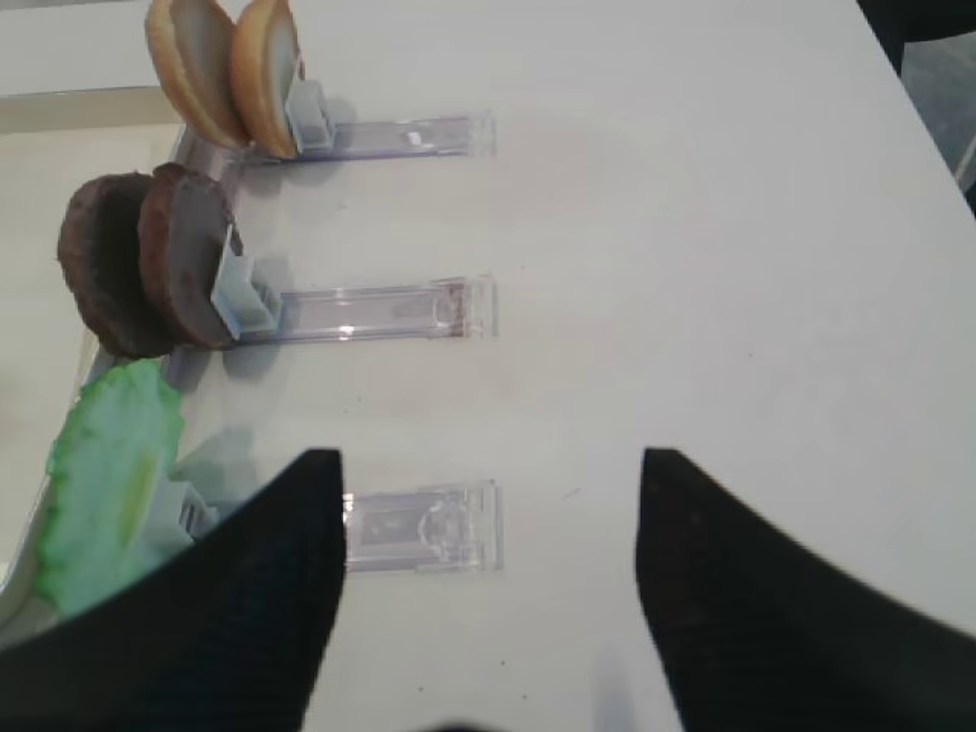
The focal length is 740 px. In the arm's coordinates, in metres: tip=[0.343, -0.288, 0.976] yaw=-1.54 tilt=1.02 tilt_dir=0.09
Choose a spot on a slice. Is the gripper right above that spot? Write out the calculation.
Slice: at (188, 31)
Going straight down, the gripper lands at: (532, 724)
Offset right in the image ~ -0.161 m
Offset up in the image ~ 0.299 m
Image right, in the arm's axes = (cos(yaw), sin(yaw)) = (cos(-1.54), sin(-1.54)) = (0.031, -1.000)
Image up, in the arm's axes = (-sin(yaw), cos(yaw)) = (1.000, 0.031)
Move = offset right * image right + offset up * image up = -0.161 * (0.031, -1.000) + 0.299 * (1.000, 0.031) = (0.294, 0.170) m
Target = tip + move = (0.343, -0.288) + (0.294, 0.170) = (0.637, -0.118) m
Distance to move = sqrt(0.294**2 + 0.170**2) = 0.340 m
Lined up (within 0.02 m)? 0.340 >= 0.02, so no
